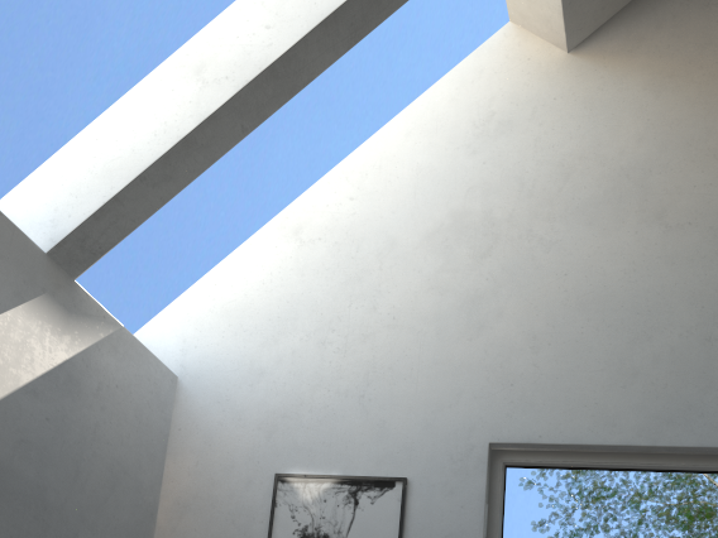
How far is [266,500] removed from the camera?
3788 millimetres

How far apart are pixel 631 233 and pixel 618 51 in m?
0.74

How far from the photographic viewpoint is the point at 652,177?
4.00 meters

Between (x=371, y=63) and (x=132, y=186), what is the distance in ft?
29.9

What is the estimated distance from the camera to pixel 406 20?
39.5 ft

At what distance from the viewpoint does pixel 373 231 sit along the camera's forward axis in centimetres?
417

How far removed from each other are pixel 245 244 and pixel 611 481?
5.31 feet

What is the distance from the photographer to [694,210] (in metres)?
3.90

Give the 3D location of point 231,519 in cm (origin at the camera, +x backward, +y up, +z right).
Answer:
(-379, -88, -45)

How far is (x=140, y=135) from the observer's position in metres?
3.34

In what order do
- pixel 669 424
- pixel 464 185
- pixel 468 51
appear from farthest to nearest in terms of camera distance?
1. pixel 468 51
2. pixel 464 185
3. pixel 669 424

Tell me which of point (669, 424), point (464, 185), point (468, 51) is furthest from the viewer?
point (468, 51)

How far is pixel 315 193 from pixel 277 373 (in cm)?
74

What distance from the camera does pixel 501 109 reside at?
4.27 metres

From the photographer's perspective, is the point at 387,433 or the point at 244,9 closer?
the point at 244,9

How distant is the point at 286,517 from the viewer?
374cm

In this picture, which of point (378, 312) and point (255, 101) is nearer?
point (255, 101)

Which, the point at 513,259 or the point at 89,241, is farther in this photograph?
the point at 513,259

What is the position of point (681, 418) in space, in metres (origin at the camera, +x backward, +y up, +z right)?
(-3.58, -0.48, 1.02)

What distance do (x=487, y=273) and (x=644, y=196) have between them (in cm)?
59

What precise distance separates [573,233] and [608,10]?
2.89 feet

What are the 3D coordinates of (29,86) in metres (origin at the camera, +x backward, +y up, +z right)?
(-11.34, 1.84, -3.30)

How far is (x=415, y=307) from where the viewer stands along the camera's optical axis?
3988 mm
